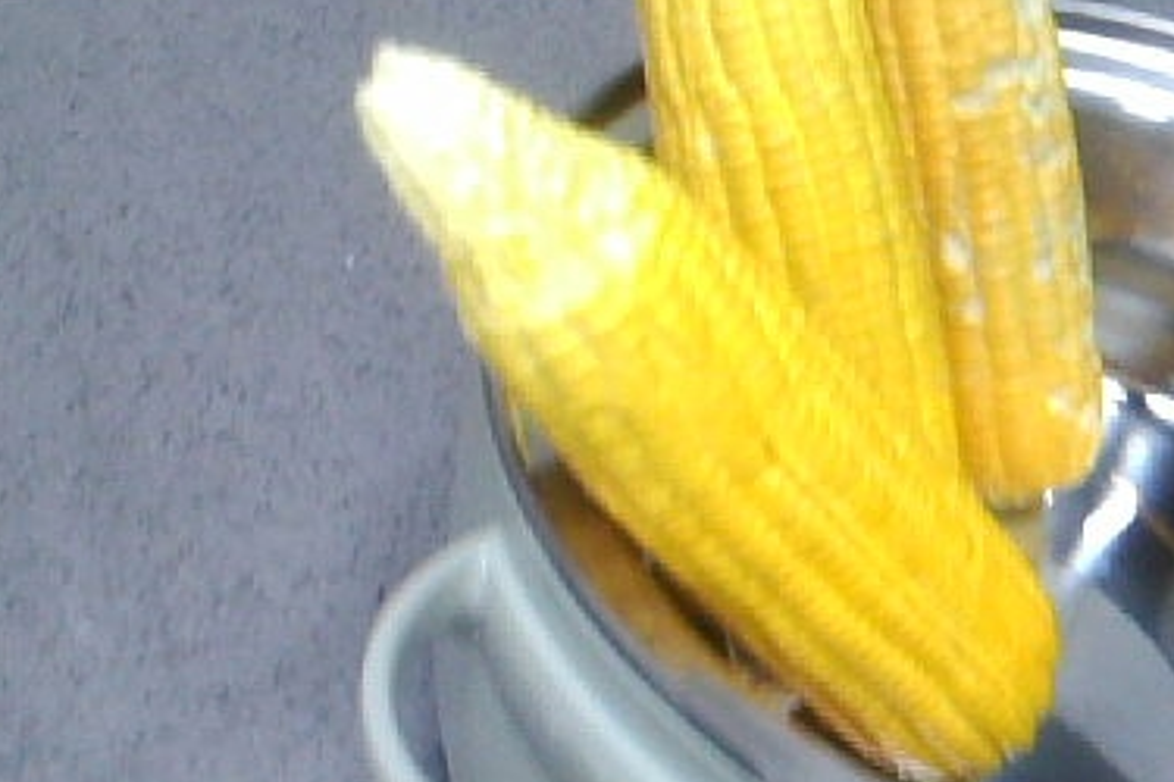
Operator: Grasp planning: width of the corn seen at (684,386)? Answer in cm. Digits only.
Robot: 4.4
Operator: What's the depth of the corn seen at (684,386) in this frame? Answer in cm. Digits only.
Robot: 22.7
